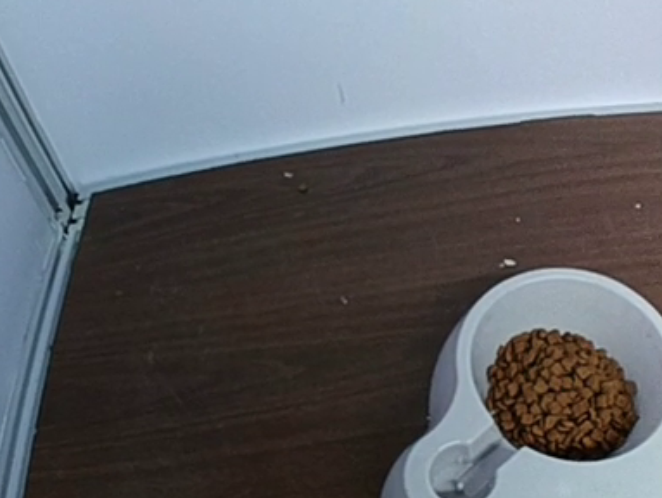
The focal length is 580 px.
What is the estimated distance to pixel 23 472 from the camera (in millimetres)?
342

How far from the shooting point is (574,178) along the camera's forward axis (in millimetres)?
481

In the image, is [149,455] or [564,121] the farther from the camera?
[564,121]

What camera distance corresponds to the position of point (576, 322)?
35.2cm

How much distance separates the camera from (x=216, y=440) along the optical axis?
35.0 centimetres

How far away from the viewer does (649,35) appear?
1.684 feet

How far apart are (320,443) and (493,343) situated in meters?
0.123

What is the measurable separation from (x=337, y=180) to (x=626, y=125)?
0.986 feet

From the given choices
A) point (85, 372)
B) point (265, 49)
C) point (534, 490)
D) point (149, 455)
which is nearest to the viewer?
point (534, 490)

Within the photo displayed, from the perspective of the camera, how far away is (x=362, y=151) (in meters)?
0.539

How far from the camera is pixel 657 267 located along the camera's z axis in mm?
404

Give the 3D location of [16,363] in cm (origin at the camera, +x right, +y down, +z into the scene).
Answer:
(-26.2, 9.3, 42.9)

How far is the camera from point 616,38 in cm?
51.7

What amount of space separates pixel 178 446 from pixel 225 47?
0.345 metres

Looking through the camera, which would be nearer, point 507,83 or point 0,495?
point 0,495

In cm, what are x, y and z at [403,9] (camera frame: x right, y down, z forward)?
(6.7, -21.4, 49.0)

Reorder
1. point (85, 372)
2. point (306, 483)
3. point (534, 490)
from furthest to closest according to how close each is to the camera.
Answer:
1. point (85, 372)
2. point (306, 483)
3. point (534, 490)

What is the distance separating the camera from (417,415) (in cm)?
34.7

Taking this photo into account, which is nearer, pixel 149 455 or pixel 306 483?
pixel 306 483

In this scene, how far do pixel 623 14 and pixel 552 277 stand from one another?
12.95 inches

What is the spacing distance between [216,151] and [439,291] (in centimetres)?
27.7

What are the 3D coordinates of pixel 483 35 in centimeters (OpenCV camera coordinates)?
(14.4, -20.1, 51.1)

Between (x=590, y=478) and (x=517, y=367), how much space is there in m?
0.095
